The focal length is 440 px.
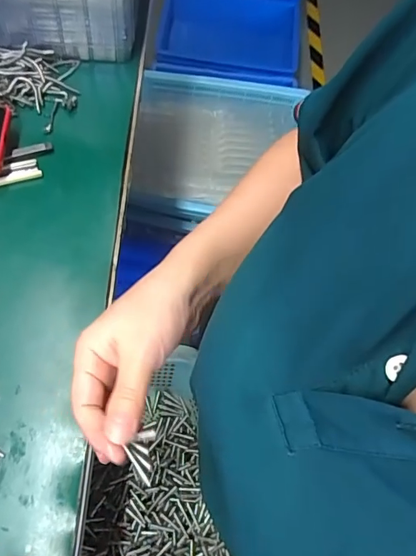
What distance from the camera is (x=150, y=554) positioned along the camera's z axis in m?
0.383

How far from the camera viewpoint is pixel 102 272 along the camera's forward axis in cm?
36.4

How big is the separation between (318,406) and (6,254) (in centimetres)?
29.3

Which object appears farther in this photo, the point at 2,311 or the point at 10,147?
the point at 10,147

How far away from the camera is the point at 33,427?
30.5 cm

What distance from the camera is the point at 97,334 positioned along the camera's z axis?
26.4cm

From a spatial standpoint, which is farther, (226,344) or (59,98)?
(59,98)

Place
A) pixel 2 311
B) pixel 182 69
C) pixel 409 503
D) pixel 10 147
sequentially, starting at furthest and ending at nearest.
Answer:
pixel 182 69
pixel 10 147
pixel 2 311
pixel 409 503

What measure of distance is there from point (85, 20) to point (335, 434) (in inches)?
16.85

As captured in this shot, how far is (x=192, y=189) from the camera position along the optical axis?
0.768m

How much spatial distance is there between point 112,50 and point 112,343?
0.336 meters

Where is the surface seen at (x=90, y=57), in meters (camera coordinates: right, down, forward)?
(-0.126, -0.229, 0.463)

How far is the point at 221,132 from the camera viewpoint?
2.672 feet

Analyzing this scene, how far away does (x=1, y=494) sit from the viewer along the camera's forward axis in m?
0.282

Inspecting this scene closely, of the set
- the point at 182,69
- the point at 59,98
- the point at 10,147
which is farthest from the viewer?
the point at 182,69

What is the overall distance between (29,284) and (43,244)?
1.55 inches

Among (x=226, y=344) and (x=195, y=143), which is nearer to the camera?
(x=226, y=344)

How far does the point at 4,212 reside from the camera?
15.22 inches

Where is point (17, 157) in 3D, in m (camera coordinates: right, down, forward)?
(-0.180, -0.112, 0.399)

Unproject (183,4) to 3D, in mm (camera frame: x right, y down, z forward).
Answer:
(-82, -759, 1294)

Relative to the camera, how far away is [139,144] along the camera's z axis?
75.8 centimetres

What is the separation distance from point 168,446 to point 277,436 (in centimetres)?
26.0

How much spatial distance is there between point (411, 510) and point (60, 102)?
1.429ft
